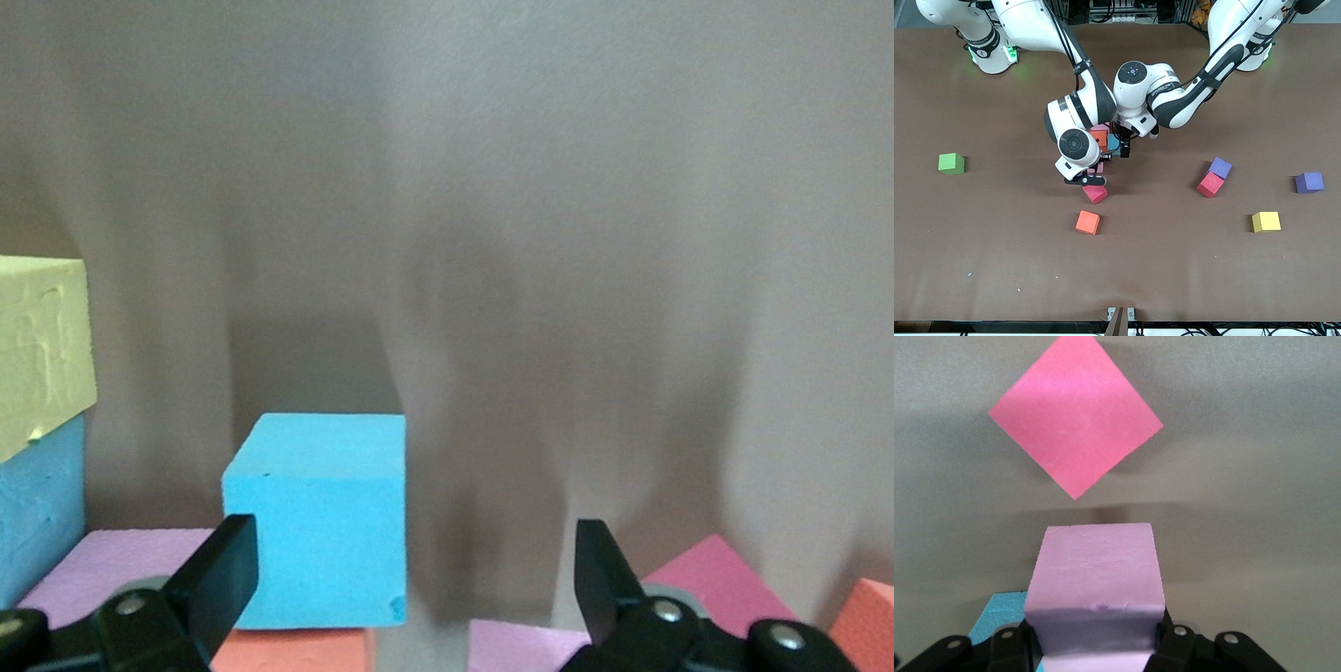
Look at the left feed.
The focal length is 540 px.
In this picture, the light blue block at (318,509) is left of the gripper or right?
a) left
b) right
a) left
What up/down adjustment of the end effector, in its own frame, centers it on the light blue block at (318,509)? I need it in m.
up: 0.008 m
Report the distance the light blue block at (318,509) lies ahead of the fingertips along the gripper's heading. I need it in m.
0.008 m
